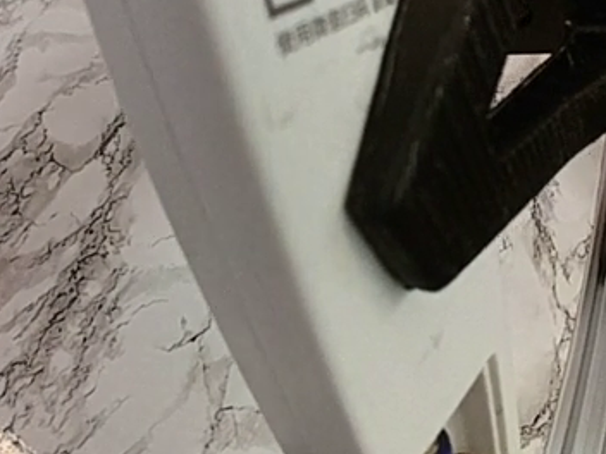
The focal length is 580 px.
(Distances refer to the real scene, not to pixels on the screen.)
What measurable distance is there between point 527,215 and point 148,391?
0.28 m

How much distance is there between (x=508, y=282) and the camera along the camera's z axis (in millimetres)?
355

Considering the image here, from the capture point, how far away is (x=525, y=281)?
0.36 metres

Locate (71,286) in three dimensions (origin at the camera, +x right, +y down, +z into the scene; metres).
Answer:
(-0.118, 0.030, 0.279)

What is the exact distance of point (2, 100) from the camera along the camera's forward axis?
33.3 centimetres

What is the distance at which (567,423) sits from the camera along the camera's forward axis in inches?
11.93

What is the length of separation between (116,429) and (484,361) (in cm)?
21.2

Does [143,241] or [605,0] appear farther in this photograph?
[143,241]

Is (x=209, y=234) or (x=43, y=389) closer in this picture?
(x=209, y=234)

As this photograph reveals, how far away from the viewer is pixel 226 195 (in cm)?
4.9

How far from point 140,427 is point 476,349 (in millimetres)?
212

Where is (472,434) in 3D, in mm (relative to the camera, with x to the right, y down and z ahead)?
(29, 36, 93)

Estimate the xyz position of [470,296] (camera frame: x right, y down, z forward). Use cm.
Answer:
(2.2, 0.9, 7.3)

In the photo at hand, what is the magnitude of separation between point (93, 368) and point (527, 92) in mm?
243

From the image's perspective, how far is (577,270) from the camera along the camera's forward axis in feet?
1.24

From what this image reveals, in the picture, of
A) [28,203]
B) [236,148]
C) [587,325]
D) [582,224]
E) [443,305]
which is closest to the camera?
[236,148]

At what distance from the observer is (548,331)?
341mm

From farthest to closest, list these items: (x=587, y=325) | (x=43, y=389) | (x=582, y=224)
(x=582, y=224), (x=587, y=325), (x=43, y=389)

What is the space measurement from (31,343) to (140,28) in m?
0.25

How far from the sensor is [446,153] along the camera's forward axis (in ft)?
0.17

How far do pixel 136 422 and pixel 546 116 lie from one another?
0.24 meters

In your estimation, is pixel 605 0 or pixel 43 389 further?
pixel 43 389

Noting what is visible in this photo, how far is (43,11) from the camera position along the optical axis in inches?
15.34
